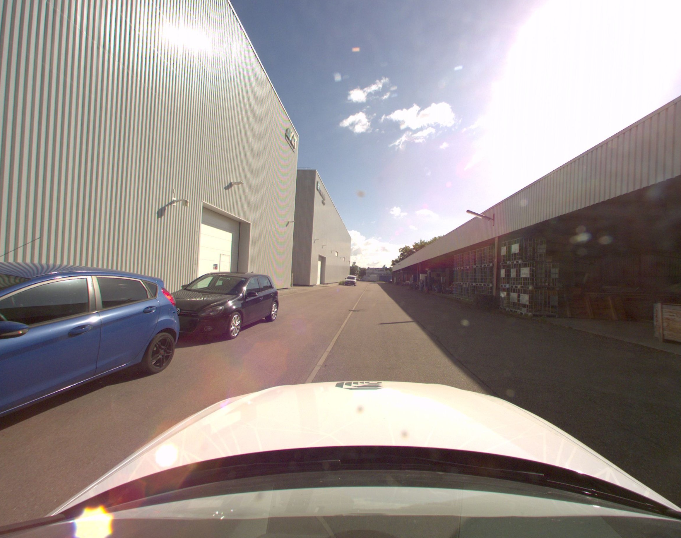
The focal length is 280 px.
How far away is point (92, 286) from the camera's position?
11.2 ft

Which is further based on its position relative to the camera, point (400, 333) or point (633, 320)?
point (633, 320)

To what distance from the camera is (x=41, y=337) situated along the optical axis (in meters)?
2.71

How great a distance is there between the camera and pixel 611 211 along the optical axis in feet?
44.1

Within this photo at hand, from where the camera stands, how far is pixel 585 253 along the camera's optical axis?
25.1 metres

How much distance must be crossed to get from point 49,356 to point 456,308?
1519cm

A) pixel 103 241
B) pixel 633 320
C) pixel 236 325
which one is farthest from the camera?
pixel 633 320

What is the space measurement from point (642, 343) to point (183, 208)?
1511 centimetres

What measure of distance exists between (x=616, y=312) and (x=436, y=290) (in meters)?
21.2

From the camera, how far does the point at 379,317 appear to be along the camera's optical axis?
1100cm

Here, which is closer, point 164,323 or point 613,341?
point 164,323

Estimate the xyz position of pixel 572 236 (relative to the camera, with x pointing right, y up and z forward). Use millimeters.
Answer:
(16687, 2288, 19573)

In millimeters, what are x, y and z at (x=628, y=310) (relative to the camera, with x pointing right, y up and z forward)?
(12023, -1709, 11169)

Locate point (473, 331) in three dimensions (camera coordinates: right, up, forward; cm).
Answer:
(383, -177, 790)

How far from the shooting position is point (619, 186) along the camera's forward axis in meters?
7.36

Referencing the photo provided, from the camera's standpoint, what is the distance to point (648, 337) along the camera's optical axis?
740 cm

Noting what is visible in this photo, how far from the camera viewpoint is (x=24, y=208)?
6.62m

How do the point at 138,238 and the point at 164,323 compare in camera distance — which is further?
the point at 138,238

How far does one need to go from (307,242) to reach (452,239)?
18.2m

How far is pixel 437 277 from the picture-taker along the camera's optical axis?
4178cm

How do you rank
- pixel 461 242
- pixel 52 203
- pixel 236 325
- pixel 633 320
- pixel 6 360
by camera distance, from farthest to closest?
pixel 461 242
pixel 633 320
pixel 52 203
pixel 236 325
pixel 6 360

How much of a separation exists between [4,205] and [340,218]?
5766cm

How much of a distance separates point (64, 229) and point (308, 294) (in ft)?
48.6
